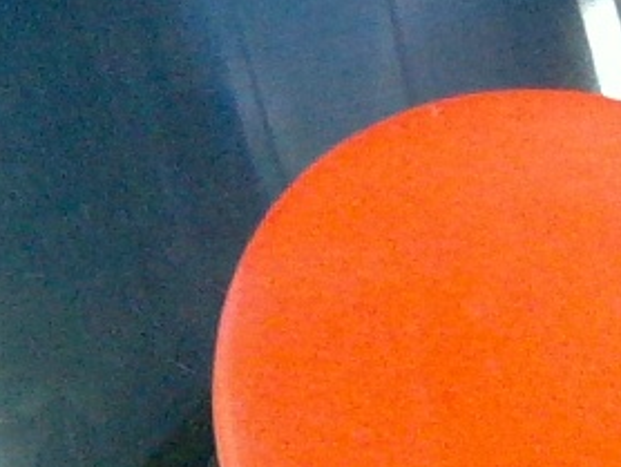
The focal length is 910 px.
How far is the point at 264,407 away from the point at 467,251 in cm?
1.7

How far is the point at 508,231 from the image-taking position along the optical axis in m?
0.06

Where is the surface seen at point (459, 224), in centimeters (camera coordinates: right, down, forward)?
(1.0, -0.1, 6.3)

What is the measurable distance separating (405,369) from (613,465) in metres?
0.01

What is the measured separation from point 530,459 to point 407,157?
2.3 cm

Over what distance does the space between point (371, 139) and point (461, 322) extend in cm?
1.6

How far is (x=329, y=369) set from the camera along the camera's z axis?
0.06m

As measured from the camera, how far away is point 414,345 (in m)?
0.06

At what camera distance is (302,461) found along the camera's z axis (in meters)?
0.06

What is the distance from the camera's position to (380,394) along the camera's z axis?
6.0 cm

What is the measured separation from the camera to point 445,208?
0.06 meters

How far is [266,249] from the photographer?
0.218 ft

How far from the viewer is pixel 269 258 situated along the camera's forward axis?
66 mm

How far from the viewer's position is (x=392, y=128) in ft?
0.23

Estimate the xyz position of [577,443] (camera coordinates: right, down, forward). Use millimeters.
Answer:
(17, 14, 57)

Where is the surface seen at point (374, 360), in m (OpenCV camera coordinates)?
(0.004, 0.009, 0.061)
